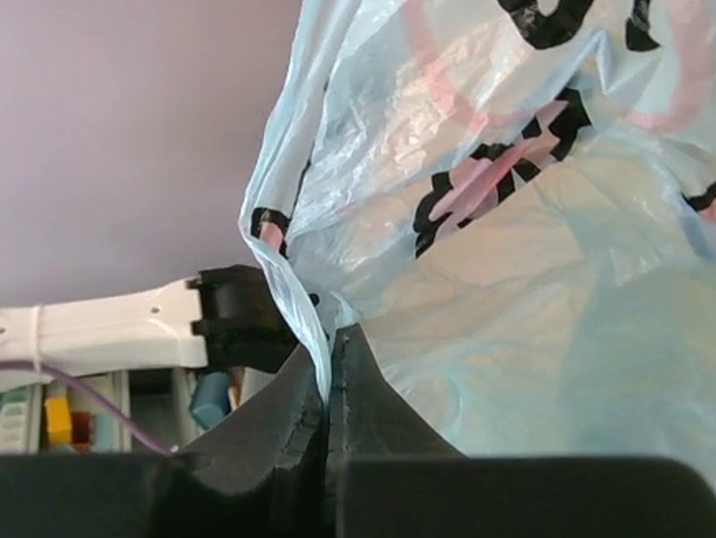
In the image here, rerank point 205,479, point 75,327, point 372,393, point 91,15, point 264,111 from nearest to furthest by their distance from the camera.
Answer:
point 205,479, point 372,393, point 75,327, point 91,15, point 264,111

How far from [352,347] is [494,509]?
9.3cm

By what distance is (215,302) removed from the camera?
1.808 ft

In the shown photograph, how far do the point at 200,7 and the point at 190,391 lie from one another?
80.60 inches

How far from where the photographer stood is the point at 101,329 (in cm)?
52.5

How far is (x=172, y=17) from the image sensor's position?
2.251 ft

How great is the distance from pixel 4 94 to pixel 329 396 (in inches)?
28.42

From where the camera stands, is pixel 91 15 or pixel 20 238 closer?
pixel 91 15

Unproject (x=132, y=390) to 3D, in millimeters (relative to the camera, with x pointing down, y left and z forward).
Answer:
(474, 881, 2561)

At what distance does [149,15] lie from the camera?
67.8 cm

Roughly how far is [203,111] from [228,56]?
0.236 ft

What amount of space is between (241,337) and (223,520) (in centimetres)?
51.2

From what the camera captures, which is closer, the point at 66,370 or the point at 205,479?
the point at 205,479

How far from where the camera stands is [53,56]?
2.219 feet

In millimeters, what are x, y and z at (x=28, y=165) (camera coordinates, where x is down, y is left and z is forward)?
(-118, 376, 738)

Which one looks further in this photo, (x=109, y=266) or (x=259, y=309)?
(x=109, y=266)

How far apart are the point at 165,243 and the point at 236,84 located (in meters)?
0.235

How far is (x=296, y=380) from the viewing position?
0.353ft

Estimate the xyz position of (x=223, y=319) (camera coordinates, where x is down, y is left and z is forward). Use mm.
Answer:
(41, 111, 541)

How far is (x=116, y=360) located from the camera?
0.533 meters

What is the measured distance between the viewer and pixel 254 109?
30.64 inches

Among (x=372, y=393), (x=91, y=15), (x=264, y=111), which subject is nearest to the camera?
(x=372, y=393)

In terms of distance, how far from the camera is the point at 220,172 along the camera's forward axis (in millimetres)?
816
